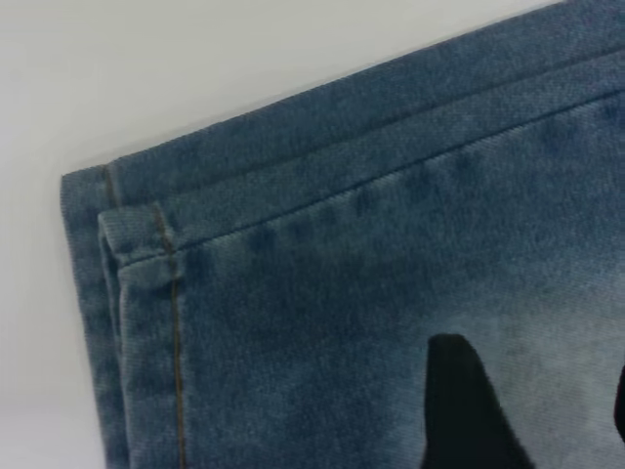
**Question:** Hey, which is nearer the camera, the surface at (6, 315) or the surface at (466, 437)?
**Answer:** Of the surface at (6, 315) and the surface at (466, 437), nearest the camera position is the surface at (466, 437).

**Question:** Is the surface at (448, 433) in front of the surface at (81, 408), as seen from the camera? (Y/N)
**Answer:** Y

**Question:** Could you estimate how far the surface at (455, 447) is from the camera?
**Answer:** Measured from the camera, the surface at (455, 447) is 8.5 cm away.

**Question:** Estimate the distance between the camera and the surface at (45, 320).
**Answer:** The surface at (45, 320) has a depth from the camera of 16.7 cm.

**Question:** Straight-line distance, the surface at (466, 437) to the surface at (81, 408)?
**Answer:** The distance from the surface at (466, 437) to the surface at (81, 408) is 11.5 cm.

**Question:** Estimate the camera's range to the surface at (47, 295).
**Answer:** In camera coordinates, the surface at (47, 295) has a depth of 16.8 cm.

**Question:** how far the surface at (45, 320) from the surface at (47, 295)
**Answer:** A string stretched from the surface at (45, 320) to the surface at (47, 295) would measure 0.7 cm.

